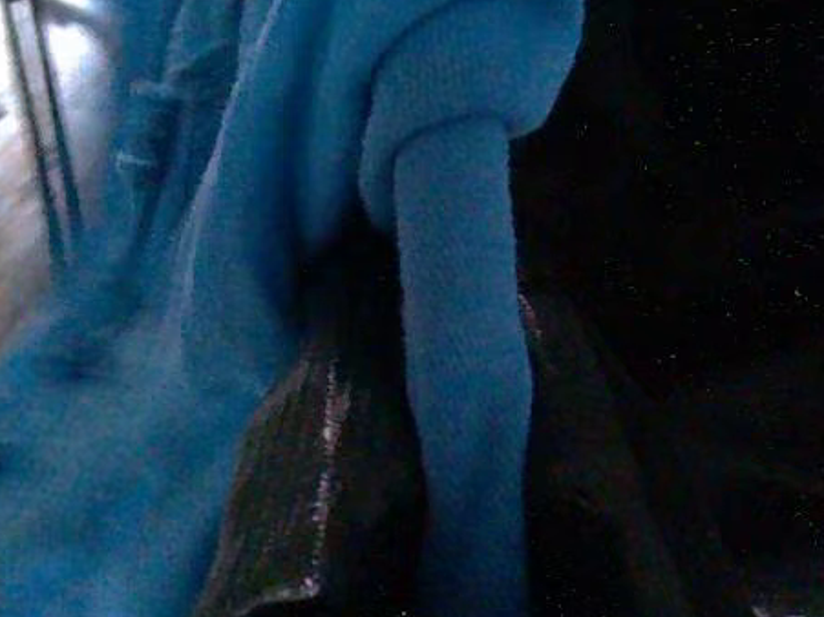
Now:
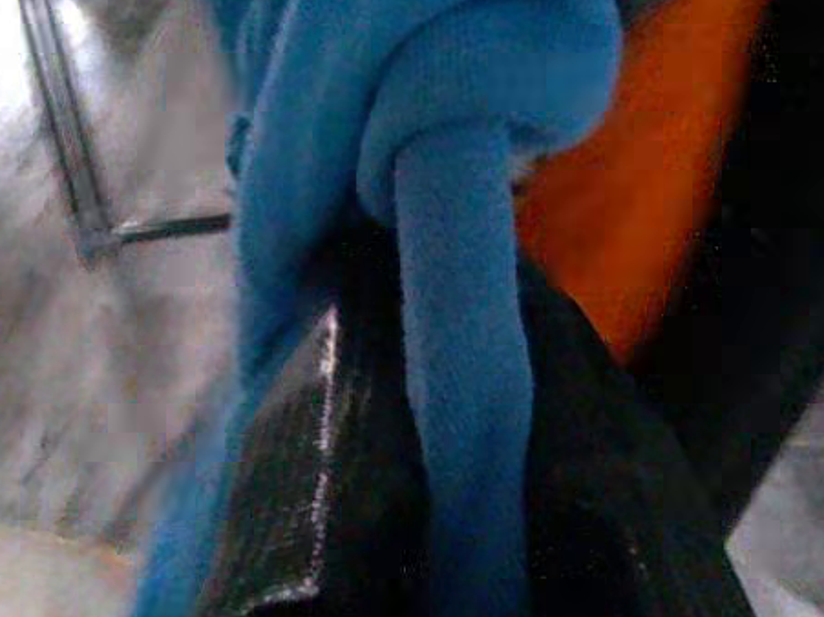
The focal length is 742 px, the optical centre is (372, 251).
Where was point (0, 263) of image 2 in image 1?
out of view
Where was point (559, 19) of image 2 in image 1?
on the gripper
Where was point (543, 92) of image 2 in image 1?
on the gripper
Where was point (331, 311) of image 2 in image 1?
on the gripper
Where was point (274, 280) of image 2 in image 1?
on the gripper
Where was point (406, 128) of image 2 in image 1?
on the gripper
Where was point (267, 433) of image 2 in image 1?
on the gripper
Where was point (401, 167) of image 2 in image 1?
on the gripper
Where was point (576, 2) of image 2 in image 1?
on the gripper
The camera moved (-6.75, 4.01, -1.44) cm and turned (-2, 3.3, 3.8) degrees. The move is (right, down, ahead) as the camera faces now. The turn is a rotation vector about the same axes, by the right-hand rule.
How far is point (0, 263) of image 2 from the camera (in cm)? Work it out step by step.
In image 1: out of view, so can't triangulate
Depth: about 88.6 cm
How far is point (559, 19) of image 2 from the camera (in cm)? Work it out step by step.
In image 1: it moves with the camera, so can't triangulate
Depth: about 6.7 cm
